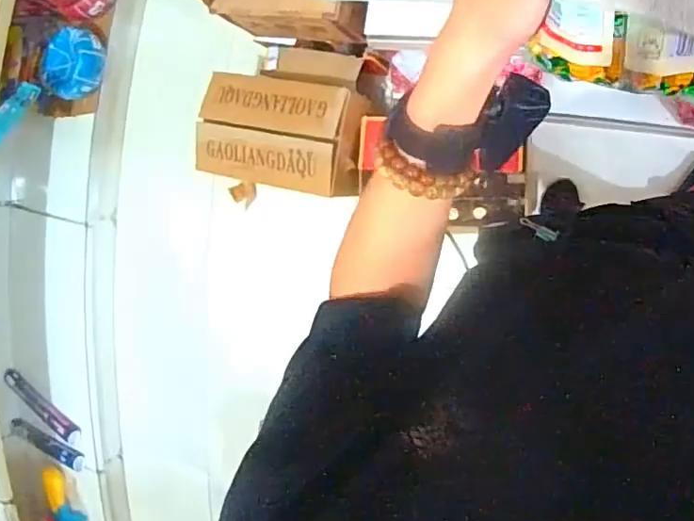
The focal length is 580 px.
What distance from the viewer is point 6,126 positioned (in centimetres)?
134.3

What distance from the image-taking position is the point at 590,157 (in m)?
1.395

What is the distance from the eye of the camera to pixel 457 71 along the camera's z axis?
1.003 feet

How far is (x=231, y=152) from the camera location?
1.365 m

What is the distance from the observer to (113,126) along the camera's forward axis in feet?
5.907

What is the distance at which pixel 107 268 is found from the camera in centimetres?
186.7

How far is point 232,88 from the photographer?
134.8 cm

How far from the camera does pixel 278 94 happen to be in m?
1.315
